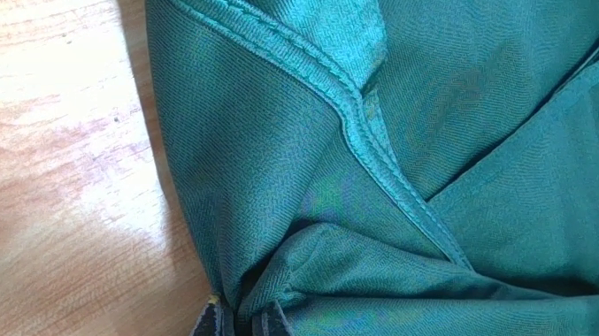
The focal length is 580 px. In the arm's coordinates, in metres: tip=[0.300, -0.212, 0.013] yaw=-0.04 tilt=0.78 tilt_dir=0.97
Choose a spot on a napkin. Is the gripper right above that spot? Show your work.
Napkin: at (417, 155)
Where the gripper would land: (232, 304)
Offset right in the image: about 0.063 m
Offset up in the image: about 0.038 m
Image right, in the arm's axes = (cos(yaw), sin(yaw)) = (cos(-0.04), sin(-0.04)) = (0.999, -0.040)
Image up, in the arm's axes = (-sin(yaw), cos(yaw)) = (0.040, 0.999)
Move = offset right * image right + offset up * image up = 0.063 * (0.999, -0.040) + 0.038 * (0.040, 0.999) = (0.064, 0.035) m
Target = tip + move = (0.300, -0.212) + (0.064, 0.035) = (0.364, -0.177) m
Distance to move = sqrt(0.064^2 + 0.035^2) = 0.073 m
Lined up (within 0.02 m)? 0.073 >= 0.02, so no
